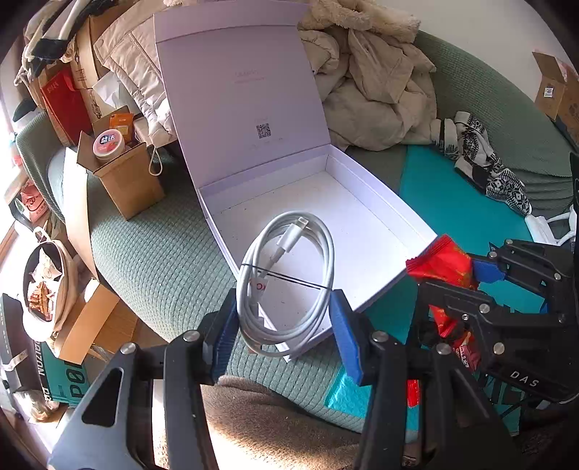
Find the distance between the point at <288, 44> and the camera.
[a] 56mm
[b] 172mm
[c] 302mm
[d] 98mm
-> c
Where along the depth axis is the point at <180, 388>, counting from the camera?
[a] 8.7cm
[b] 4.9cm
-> b
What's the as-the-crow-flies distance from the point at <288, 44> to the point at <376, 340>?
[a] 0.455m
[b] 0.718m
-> a
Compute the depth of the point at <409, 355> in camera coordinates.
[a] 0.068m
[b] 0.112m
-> a
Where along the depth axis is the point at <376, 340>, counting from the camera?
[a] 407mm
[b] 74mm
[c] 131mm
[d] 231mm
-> b
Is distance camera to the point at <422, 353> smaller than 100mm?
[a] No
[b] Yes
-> b
